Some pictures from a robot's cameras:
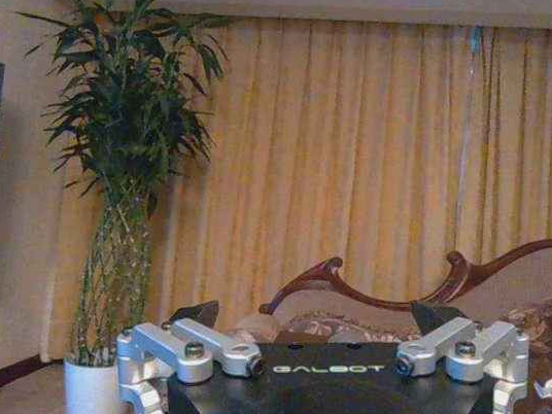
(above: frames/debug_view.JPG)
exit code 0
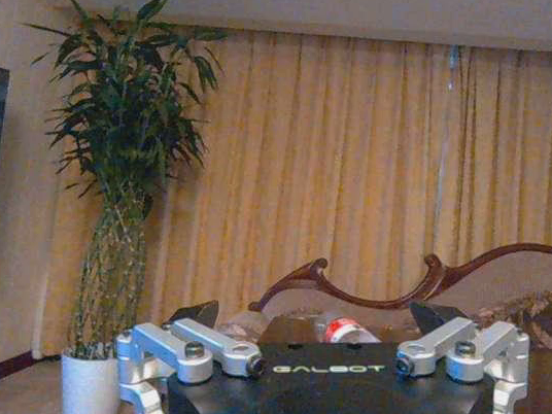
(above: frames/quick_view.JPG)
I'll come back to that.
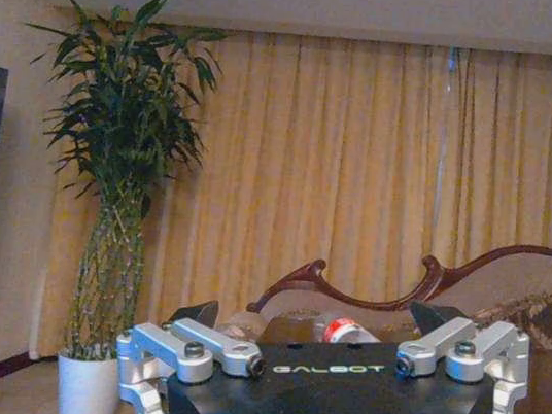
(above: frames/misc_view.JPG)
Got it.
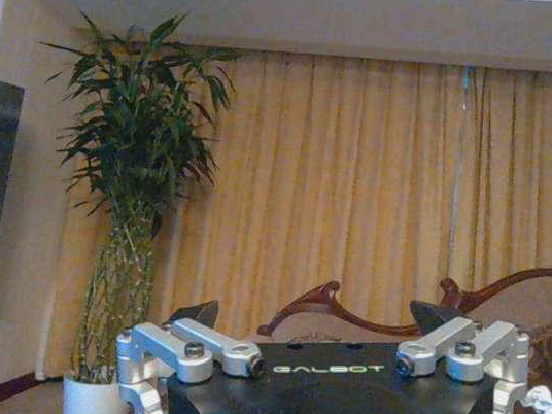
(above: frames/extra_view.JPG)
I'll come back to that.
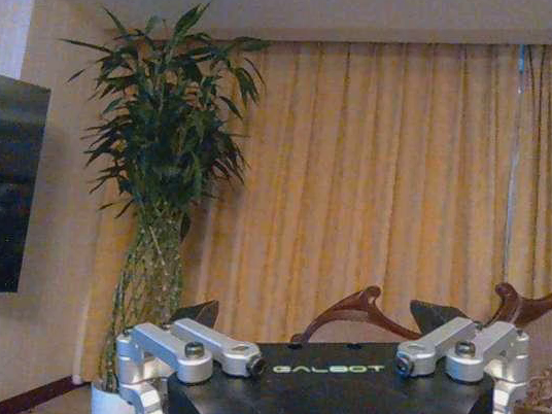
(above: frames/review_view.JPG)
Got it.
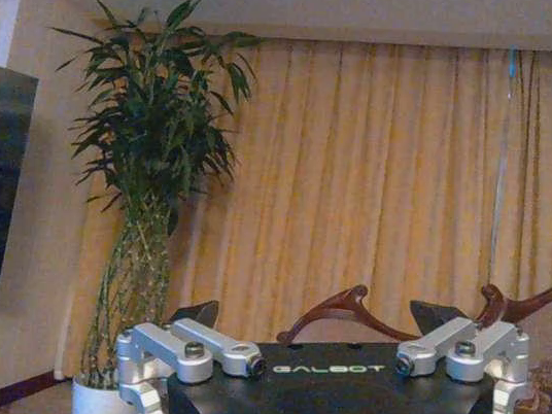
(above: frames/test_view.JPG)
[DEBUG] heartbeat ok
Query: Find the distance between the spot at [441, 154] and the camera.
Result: 2.30 meters.
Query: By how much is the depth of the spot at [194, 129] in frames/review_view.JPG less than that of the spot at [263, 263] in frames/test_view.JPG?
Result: 0.54 meters.
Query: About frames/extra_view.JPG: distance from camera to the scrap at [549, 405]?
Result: 0.54 meters.
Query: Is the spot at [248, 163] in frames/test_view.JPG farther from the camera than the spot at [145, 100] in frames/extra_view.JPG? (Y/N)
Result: Y.
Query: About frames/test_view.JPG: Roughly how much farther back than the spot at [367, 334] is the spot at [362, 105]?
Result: 0.71 meters.
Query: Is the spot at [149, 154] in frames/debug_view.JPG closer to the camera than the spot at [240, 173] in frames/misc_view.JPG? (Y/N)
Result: Y.
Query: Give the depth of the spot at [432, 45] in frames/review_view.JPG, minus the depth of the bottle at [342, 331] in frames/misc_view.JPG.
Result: 1.80 meters.
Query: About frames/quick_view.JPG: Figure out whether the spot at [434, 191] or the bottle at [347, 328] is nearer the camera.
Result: The bottle at [347, 328].
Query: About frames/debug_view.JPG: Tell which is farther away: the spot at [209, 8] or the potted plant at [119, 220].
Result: The spot at [209, 8].
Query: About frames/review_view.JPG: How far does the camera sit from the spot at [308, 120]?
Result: 2.50 meters.
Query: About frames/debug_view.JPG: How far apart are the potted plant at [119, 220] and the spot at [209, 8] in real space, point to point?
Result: 1.39 meters.
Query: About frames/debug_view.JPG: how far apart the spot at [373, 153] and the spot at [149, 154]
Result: 1.29 meters.
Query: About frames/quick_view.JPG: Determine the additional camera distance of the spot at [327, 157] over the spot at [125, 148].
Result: 0.65 meters.
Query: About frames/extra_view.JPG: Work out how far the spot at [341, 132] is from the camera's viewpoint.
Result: 2.60 meters.
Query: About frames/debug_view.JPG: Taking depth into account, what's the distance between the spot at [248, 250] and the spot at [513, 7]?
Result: 2.00 meters.
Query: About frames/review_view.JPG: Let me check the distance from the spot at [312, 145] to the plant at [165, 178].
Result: 0.98 meters.
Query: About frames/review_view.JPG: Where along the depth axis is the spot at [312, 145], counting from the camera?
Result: 2.47 meters.
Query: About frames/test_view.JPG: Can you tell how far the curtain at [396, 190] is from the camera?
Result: 2.32 meters.
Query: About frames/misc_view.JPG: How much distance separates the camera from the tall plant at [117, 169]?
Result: 1.98 meters.
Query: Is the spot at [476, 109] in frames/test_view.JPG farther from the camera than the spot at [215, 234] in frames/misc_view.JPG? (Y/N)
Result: N.
